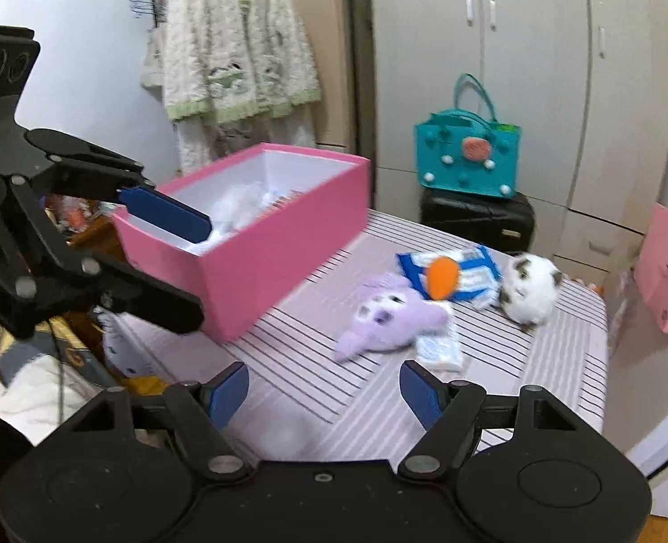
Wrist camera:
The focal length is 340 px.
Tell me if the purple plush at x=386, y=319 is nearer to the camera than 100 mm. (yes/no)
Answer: No.
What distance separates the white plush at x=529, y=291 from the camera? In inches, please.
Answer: 11.3 in.
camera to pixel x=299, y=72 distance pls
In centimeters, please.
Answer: 100.7 cm.
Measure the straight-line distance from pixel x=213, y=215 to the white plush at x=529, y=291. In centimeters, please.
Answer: 43.2 cm.
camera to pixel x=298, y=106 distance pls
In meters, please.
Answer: 1.143 m.
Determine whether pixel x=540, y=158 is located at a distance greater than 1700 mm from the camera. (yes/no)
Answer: No.
